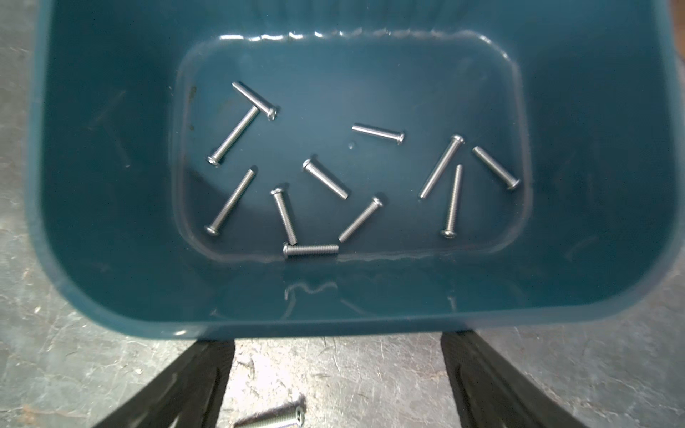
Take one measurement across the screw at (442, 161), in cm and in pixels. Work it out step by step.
Physical span ~ 4.4 cm
Edges: (419, 197), (460, 135)
Span in pixels = sqrt((460 - 419)**2 + (197 - 135)**2) = 74 px
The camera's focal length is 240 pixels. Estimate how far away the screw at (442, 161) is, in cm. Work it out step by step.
Distance = focal length * physical span / span in pixels = 240 * 4.4 / 74 = 14.3 cm
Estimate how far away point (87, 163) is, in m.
0.10
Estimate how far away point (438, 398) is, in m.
0.14
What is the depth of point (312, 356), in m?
0.14
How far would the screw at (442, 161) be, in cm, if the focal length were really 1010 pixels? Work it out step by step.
Distance = focal length * physical span / span in pixels = 1010 * 4.4 / 74 = 60.1 cm
